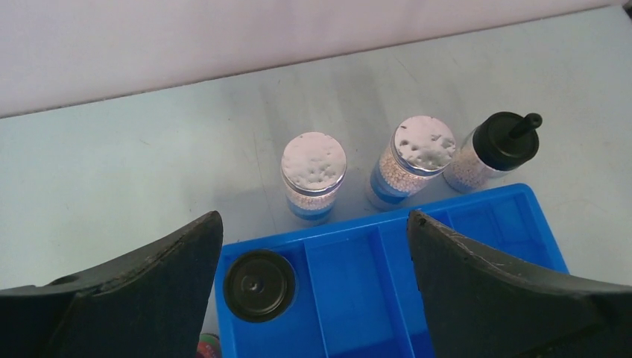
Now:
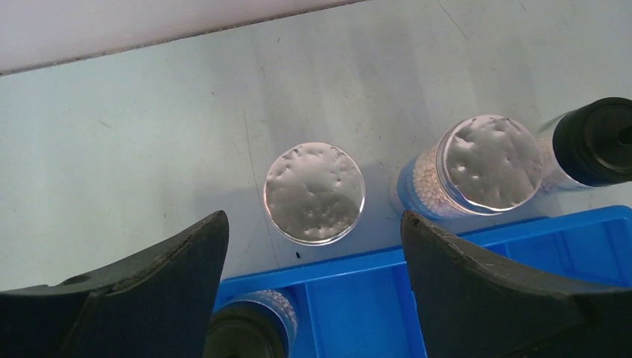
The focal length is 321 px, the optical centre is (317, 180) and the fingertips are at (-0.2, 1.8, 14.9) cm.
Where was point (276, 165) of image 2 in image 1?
[288, 146]
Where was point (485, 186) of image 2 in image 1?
[421, 156]
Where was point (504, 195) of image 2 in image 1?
[433, 162]
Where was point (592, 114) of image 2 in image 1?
[491, 122]
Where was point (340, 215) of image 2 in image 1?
[331, 174]
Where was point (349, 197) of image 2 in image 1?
[336, 163]
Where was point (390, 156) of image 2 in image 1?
[364, 163]
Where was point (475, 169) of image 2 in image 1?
[413, 146]
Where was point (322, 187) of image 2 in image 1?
[319, 158]
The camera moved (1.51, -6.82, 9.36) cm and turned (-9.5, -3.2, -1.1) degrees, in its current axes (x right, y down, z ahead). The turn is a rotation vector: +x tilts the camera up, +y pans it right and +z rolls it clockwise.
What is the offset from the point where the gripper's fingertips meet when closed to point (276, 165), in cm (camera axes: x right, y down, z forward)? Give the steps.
Same point in image 1: (288, 146)
Lens distortion: small
With the camera's turn undone = (288, 146) rotated by (9.5, 3.2, 1.1) degrees = (307, 91)
Parallax in y = 91 − 165 = -74 px
Pixels from centre = 91 − 180 = -89 px
Depth = (focal length × move down − pixels from centre × move ahead) ÷ parallax = (321 × (-6.82) − (-89) × 9.36) ÷ (-74) = (-2189.22 − (-833.04)) ÷ (-74) = -1356.18 ÷ (-74) = 18.3 cm
Right of the camera = (x − centre x) × depth ÷ focal length = (276 − 317) × 18.3 ÷ 321 = -2.3 cm
Down from the camera = (y − centre y) × depth ÷ focal length = (165 − 180) × 18.3 ÷ 321 = -0.9 cm
Offset = (right, down, depth) − fingertips = (-2.3, -0.9, 18.3) − (-0.2, 1.8, 14.9) = (-2.1, -2.7, 3.4) cm
Is that point where the fingertips would close? no
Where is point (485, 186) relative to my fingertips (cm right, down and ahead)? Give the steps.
Same point in image 1: (421, 156)
Lens distortion: small
With the camera's turn undone = (421, 156) rotated by (9.5, 3.2, 1.1) degrees = (445, 103)
Parallax in y = 103 − 186 = -83 px
Pixels from centre = 103 − 180 = -77 px
Depth = (focal length × move down − pixels from centre × move ahead) ÷ parallax = (321 × (-6.82) − (-77) × 9.36) ÷ (-83) = (-2189.22 − (-720.72)) ÷ (-83) = -1468.5 ÷ (-83) = 17.7 cm
Right of the camera = (x − centre x) × depth ÷ focal length = (485 − 317) × 17.7 ÷ 321 = 9.3 cm
Down from the camera = (y − centre y) × depth ÷ focal length = (186 − 180) × 17.7 ÷ 321 = 0.3 cm
Offset = (right, down, depth) − fingertips = (9.3, 0.3, 17.7) − (-0.2, 1.8, 14.9) = (9.5, -1.5, 2.8) cm
Is that point where the fingertips would close? no
